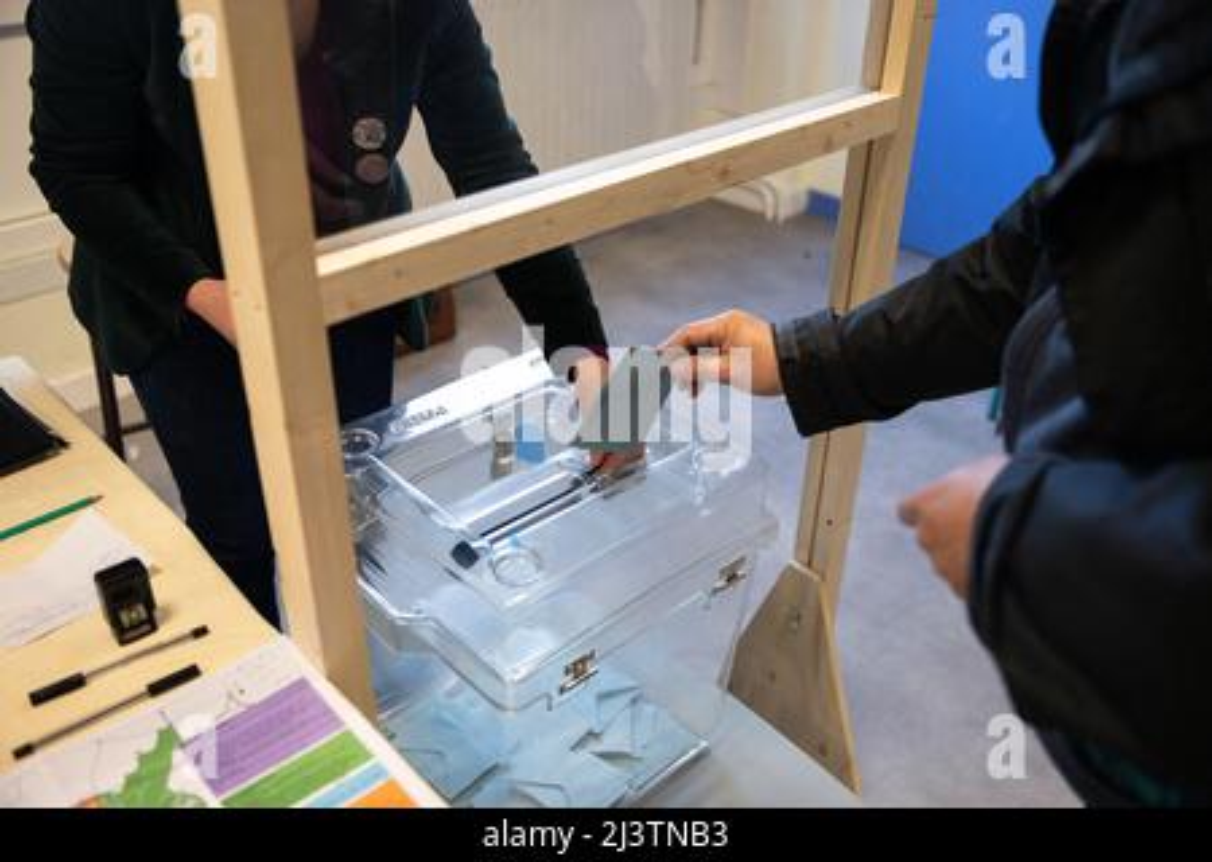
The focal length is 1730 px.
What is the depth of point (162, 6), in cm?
160.5
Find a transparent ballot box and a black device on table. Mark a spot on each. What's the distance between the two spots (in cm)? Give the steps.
Transparent ballot box: at (545, 596), depth ~ 167.1 cm
Black device on table: at (127, 602), depth ~ 155.3 cm
Difference in the image plane ~ 37.1 cm
Depth difference = 167.1 - 155.3 = 11.8 cm
Straight-line distance = sqrt(difference in the image plane**2 + depth difference**2) = sqrt(37.1**2 + 11.8**2) = 38.9 cm
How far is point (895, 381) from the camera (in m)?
1.593
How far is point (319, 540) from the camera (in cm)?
146.1
